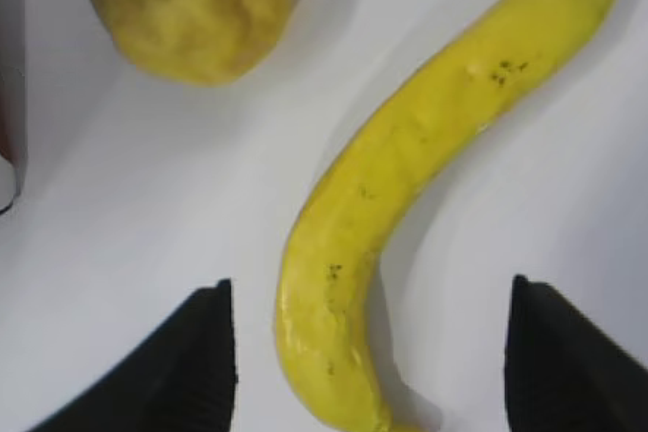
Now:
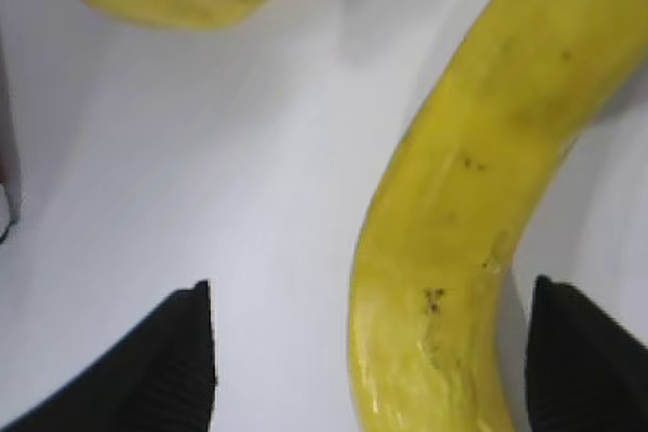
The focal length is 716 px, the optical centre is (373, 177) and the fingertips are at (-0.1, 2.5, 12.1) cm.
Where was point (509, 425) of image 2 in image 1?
[364, 355]
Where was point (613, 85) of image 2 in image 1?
[447, 160]
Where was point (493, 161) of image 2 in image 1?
[378, 193]
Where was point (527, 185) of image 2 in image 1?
[395, 209]
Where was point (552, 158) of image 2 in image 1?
[411, 195]
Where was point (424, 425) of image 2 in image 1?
[318, 348]
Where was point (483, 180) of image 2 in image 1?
[371, 204]
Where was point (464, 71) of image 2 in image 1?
[367, 140]
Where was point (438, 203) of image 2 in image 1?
[343, 214]
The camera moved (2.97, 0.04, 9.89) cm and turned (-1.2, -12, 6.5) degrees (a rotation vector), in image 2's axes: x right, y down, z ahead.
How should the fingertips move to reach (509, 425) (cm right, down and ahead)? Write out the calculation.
Match in image 1: (364, 355)
Lens distortion: small
Corrected for the turn = (364, 355) rotated by (1.2, 12, -6.5) degrees = (535, 334)
Parallax in y = 334 - 425 = -91 px
Pixels from centre = 334 - 177 = 157 px
Depth = (focal length * move down - pixels from centre * move ahead) / parallax = (716 * 0.04 - 157 * 9.89) / (-91) = (28.64 - 1552.73) / (-91) = -1524.09 / (-91) = 16.7 cm
Right of the camera = (x - centre x) * depth / focal length = (509 - 373) * 16.7 / 716 = 3.2 cm
Down from the camera = (y - centre y) * depth / focal length = (425 - 177) * 16.7 / 716 = 5.8 cm
Offset = (right, down, depth) - fingertips = (3.2, 5.8, 16.7) - (-0.1, 2.5, 12.1) = (3.3, 3.3, 4.6) cm
Is that point where the fingertips would close? no
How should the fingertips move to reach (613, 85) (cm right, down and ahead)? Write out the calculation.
Match in image 1: (447, 160)
Lens distortion: small
Corrected for the turn = (447, 160) rotated by (1.2, 12, -6.5) degrees = (601, 126)
Parallax in y = 126 - 85 = 41 px
Pixels from centre = 126 - 177 = -51 px
Depth = (focal length * move down - pixels from centre * move ahead) / parallax = (716 * 0.04 - (-51) * 9.89) / 41 = (28.64 - (-504.39)) / 41 = 533.03 / 41 = 13.0 cm
Right of the camera = (x - centre x) * depth / focal length = (613 - 373) * 13.0 / 716 = 4.4 cm
Down from the camera = (y - centre y) * depth / focal length = (85 - 177) * 13.0 / 716 = -1.7 cm
Offset = (right, down, depth) - fingertips = (4.4, -1.7, 13.0) - (-0.1, 2.5, 12.1) = (4.5, -4.2, 0.9) cm
Is that point where the fingertips would close? no
